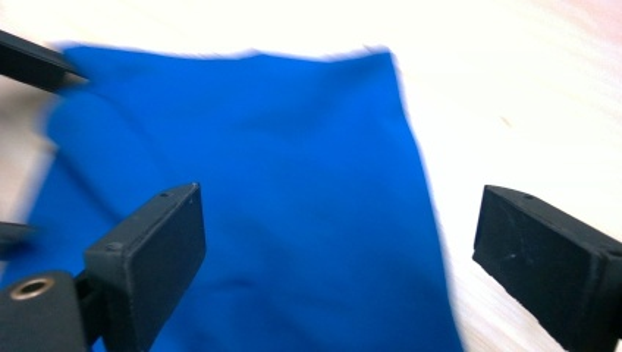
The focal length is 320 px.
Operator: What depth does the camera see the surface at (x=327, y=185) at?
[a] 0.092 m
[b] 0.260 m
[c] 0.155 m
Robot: c
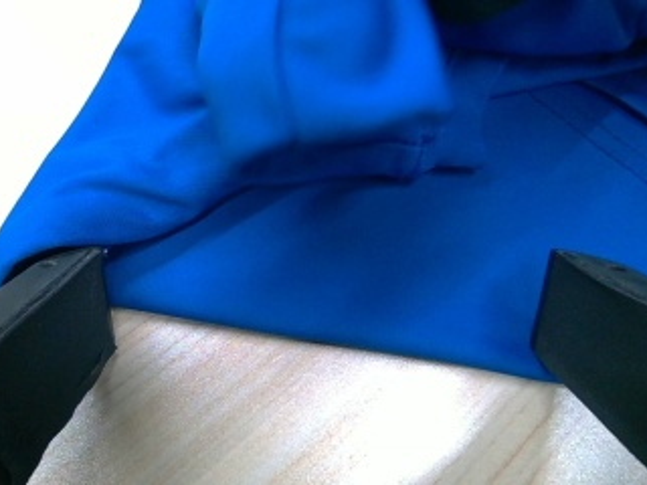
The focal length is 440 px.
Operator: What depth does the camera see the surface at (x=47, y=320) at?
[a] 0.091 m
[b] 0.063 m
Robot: b
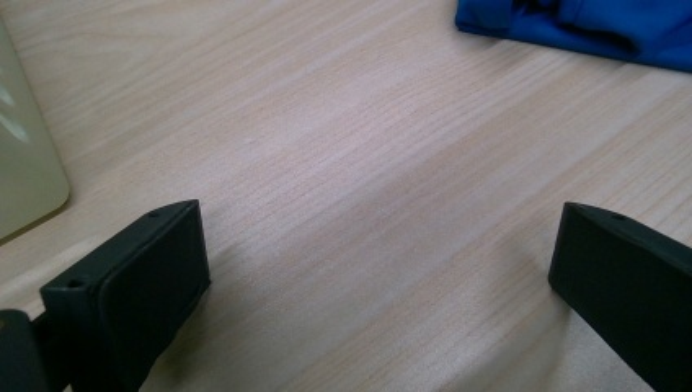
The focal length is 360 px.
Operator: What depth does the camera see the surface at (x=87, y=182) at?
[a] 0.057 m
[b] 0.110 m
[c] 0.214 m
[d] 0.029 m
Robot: b
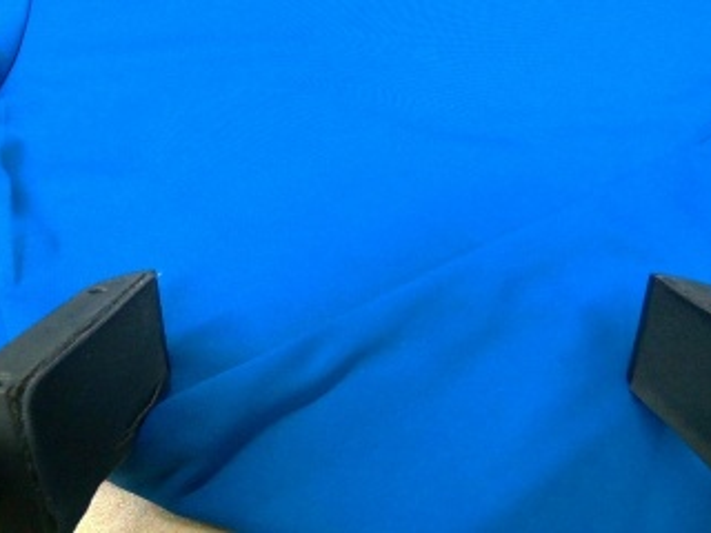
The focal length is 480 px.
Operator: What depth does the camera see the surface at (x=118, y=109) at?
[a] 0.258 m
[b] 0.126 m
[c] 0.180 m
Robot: b
